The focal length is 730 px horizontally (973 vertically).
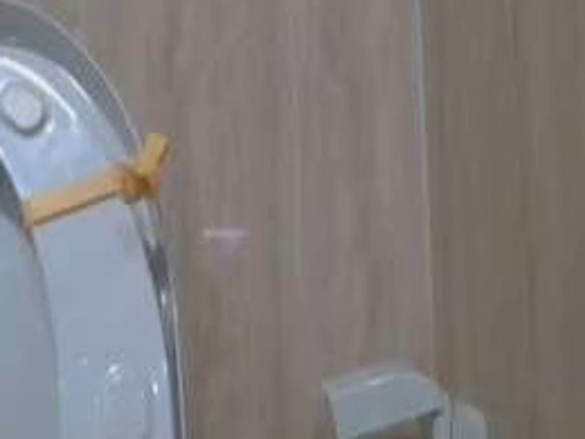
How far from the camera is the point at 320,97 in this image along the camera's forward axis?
2.924 feet

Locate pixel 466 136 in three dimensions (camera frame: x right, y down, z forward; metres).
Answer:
(0.178, -0.064, 0.772)

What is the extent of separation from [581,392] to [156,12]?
1.903 feet

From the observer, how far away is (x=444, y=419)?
29.46 inches

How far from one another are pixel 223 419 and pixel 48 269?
1.155ft

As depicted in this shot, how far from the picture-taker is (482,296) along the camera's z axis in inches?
29.03

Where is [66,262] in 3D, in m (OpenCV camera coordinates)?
(-0.174, 0.024, 0.551)

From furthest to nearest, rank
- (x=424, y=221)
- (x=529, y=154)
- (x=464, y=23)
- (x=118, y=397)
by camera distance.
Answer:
(x=424, y=221) > (x=464, y=23) > (x=529, y=154) > (x=118, y=397)

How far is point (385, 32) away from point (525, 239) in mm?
334

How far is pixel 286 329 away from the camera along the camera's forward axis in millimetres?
860

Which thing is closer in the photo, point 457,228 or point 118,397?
point 118,397

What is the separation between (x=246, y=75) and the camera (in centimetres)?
88.8

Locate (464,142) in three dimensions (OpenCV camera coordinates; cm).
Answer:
(17.7, -5.9, 78.0)

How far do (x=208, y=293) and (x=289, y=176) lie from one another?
0.142 metres

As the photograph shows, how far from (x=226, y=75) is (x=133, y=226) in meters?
0.351

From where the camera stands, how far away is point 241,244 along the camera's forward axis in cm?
86.6

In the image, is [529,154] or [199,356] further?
[199,356]

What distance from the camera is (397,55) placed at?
0.901 meters

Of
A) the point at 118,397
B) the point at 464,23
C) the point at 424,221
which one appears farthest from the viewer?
the point at 424,221

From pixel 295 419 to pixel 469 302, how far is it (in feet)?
0.737

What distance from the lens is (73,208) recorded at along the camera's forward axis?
0.564m

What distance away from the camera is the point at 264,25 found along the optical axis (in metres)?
0.896
